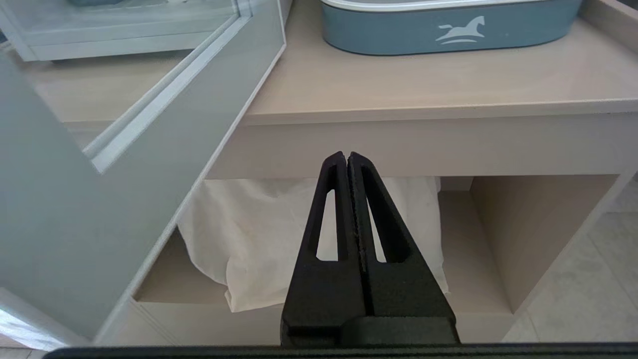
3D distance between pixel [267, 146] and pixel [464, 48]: 10.6 inches
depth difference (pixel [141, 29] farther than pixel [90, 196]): 11.1 inches
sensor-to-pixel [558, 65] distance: 13.9 inches
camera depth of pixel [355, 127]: 13.6 inches
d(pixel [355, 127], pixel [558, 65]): 9.4 inches
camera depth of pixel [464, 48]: 15.5 inches
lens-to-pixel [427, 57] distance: 15.6 inches
